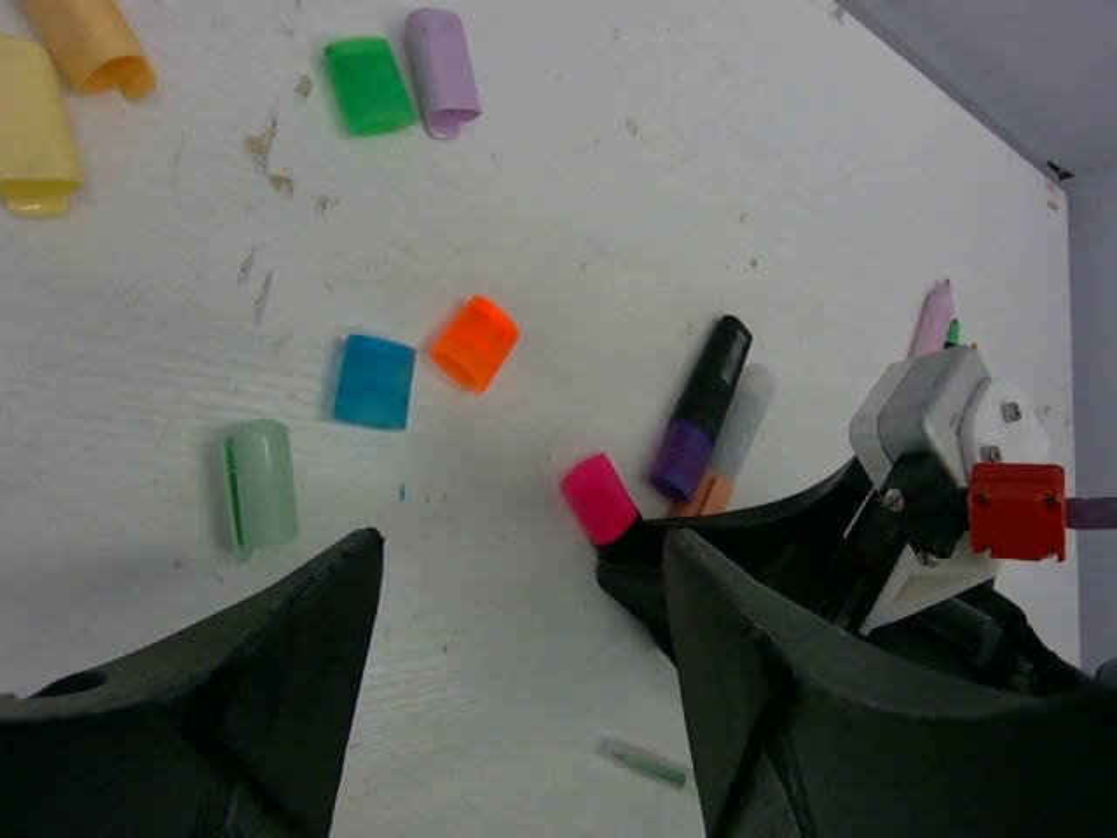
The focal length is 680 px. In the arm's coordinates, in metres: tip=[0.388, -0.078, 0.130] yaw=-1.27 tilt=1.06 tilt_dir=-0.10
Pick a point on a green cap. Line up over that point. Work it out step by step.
Green cap: at (257, 446)
Where the gripper would land: (350, 515)
Offset right in the picture ≈ -0.037 m
Offset up in the picture ≈ 0.023 m
Picture right, in the arm's axes = (cos(yaw), sin(yaw)) = (cos(-1.27), sin(-1.27)) = (0.296, -0.955)
Picture up, in the arm's axes = (-sin(yaw), cos(yaw)) = (0.955, 0.296)
Move = offset right · picture right + offset up · picture up = -0.037 · (0.296, -0.955) + 0.023 · (0.955, 0.296) = (0.011, 0.042) m
Target = tip + move = (0.388, -0.078) + (0.011, 0.042) = (0.399, -0.036) m
Distance to move = √(0.011² + 0.042²) = 0.043 m
Lined up to begin with (within 0.02 m)? 0.043 ≥ 0.02, so no
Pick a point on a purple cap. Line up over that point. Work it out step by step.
Purple cap: at (440, 65)
Where the gripper would land: (350, 515)
Offset right in the picture ≈ 0.021 m
Offset up in the picture ≈ 0.170 m
Picture right, in the arm's axes = (cos(yaw), sin(yaw)) = (cos(-1.27), sin(-1.27)) = (0.296, -0.955)
Picture up, in the arm's axes = (-sin(yaw), cos(yaw)) = (0.955, 0.296)
Move = offset right · picture right + offset up · picture up = 0.021 · (0.296, -0.955) + 0.170 · (0.955, 0.296) = (0.169, 0.030) m
Target = tip + move = (0.388, -0.078) + (0.169, 0.030) = (0.557, -0.048) m
Distance to move = √(0.169² + 0.030²) = 0.172 m
Lined up to begin with (within 0.02 m)? 0.172 ≥ 0.02, so no
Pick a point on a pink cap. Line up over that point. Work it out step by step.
Pink cap: at (596, 493)
Where the gripper would land: (350, 515)
Offset right in the picture ≈ 0.102 m
Offset up in the picture ≈ 0.008 m
Picture right, in the arm's axes = (cos(yaw), sin(yaw)) = (cos(-1.27), sin(-1.27)) = (0.296, -0.955)
Picture up, in the arm's axes = (-sin(yaw), cos(yaw)) = (0.955, 0.296)
Move = offset right · picture right + offset up · picture up = 0.102 · (0.296, -0.955) + 0.008 · (0.955, 0.296) = (0.038, -0.095) m
Target = tip + move = (0.388, -0.078) + (0.038, -0.095) = (0.426, -0.173) m
Distance to move = √(0.038² + (-0.095)²) = 0.102 m
Lined up to begin with (within 0.02 m)? 0.102 ≥ 0.02, so no
